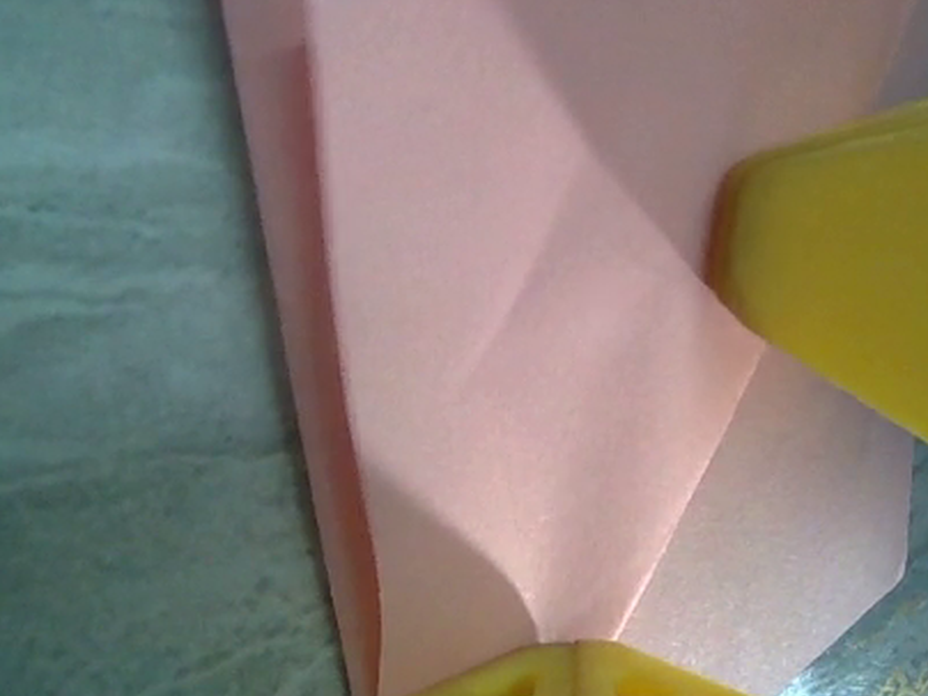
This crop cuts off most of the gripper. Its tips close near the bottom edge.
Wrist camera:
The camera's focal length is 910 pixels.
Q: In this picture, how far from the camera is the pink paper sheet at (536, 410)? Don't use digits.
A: three inches
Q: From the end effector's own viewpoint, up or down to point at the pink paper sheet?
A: up
